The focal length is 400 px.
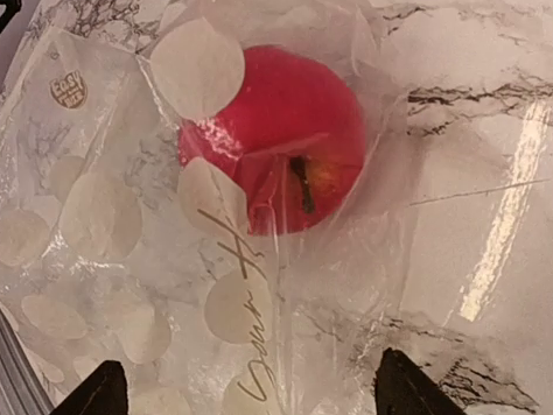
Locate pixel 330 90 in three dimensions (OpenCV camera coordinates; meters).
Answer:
(0.019, -0.040, 0.134)

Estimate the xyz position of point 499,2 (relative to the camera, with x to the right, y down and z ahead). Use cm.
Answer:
(10.6, -9.2, 15.1)

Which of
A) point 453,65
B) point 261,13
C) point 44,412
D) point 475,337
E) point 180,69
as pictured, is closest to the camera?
point 180,69

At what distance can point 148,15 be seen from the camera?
1.031ft

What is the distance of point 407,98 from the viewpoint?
17.2cm

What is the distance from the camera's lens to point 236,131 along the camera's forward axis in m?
0.118

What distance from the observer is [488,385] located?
0.130 metres

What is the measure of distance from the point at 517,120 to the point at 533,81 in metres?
0.020

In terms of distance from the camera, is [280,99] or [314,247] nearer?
[280,99]

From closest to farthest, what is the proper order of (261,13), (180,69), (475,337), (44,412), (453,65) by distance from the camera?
(180,69) < (475,337) < (453,65) < (261,13) < (44,412)

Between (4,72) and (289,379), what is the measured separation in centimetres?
77.4

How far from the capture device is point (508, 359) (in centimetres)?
12.8

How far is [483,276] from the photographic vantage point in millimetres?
141

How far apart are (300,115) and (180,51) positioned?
0.042 meters

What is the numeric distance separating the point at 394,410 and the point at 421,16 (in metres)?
0.170

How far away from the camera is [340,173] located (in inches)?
5.58

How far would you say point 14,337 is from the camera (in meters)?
0.352

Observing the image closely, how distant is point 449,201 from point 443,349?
0.059 meters

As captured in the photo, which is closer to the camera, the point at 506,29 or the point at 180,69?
the point at 180,69

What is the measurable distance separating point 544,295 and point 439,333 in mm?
44

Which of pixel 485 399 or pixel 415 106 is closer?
pixel 485 399

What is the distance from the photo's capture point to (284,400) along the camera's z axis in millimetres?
176

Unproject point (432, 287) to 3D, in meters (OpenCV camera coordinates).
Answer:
(0.062, 0.032, 0.151)
